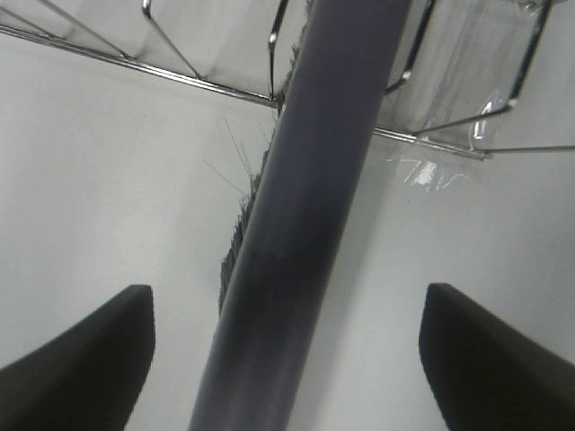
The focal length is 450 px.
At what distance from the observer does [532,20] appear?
0.23 meters

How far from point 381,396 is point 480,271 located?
88 millimetres

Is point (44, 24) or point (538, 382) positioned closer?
point (538, 382)

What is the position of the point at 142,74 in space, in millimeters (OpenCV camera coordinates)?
(-75, -65, 233)

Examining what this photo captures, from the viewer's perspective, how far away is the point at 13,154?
237 millimetres

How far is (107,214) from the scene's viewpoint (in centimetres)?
24.1

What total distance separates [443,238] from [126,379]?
0.607ft

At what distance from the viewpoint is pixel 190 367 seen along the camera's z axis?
0.824 ft

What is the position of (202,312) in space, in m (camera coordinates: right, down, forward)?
(-0.047, 0.061, 0.247)

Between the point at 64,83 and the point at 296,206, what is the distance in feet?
0.54

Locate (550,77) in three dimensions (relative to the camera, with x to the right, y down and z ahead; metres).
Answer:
(0.134, -0.062, 0.232)

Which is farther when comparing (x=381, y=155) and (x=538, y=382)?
(x=381, y=155)

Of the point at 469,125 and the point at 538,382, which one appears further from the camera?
the point at 469,125

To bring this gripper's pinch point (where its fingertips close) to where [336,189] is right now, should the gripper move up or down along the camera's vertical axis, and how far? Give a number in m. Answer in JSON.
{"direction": "up", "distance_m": 0.034}

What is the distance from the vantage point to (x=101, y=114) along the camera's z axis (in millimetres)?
235

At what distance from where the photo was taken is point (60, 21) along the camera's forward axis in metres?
0.23

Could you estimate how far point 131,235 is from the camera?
24.2 cm

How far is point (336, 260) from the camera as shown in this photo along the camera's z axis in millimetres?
243

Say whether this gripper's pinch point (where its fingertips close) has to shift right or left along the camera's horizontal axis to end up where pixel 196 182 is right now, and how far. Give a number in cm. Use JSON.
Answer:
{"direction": "left", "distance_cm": 4.9}

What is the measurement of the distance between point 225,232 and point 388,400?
0.13 m

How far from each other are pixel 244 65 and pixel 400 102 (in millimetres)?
82

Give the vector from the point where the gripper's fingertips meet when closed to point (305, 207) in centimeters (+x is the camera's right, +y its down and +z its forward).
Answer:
(0.5, -2.9, 1.6)

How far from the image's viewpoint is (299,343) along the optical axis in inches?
5.45

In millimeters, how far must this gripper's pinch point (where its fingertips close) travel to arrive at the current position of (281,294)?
15

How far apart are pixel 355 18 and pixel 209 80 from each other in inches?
4.41
